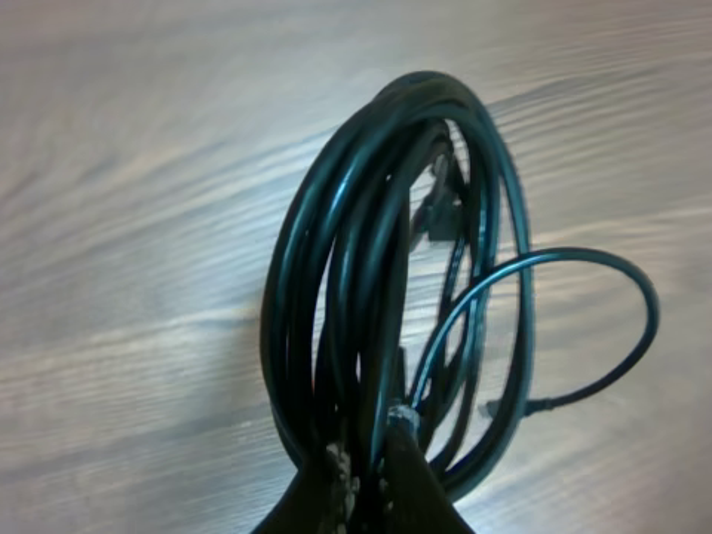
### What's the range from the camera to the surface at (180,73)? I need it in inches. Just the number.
14

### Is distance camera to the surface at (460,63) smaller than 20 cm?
No.

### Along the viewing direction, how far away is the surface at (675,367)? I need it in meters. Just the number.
0.38

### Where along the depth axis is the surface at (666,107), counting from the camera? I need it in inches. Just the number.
16

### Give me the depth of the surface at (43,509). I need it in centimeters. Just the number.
33

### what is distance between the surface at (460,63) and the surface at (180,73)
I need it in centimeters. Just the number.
21

